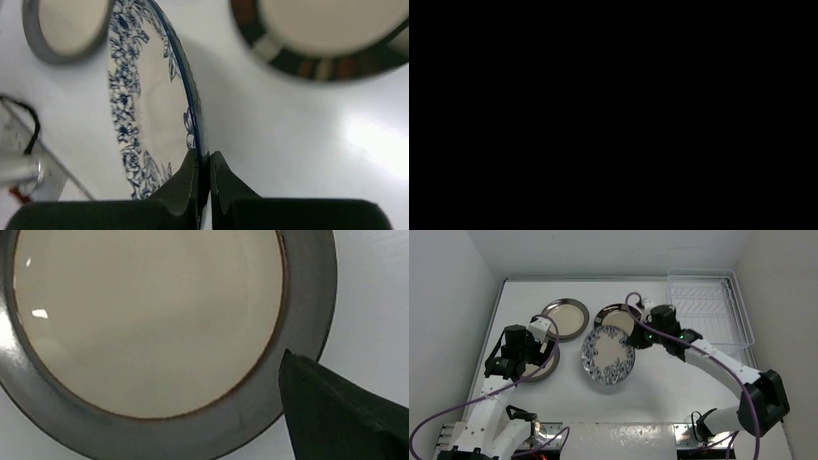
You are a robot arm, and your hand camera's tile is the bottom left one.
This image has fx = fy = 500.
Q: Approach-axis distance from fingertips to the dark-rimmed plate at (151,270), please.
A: 0.130 metres forward.
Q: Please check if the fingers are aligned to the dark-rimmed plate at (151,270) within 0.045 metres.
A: Nope
